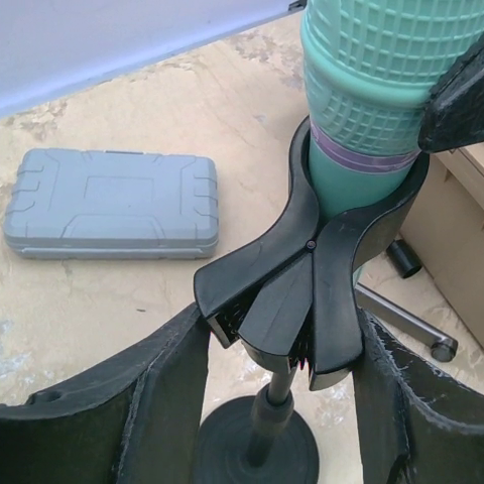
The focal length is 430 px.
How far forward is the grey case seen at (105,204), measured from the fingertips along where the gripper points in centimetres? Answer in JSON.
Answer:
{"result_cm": 23.5}
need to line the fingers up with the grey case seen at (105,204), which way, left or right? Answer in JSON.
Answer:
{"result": "left"}
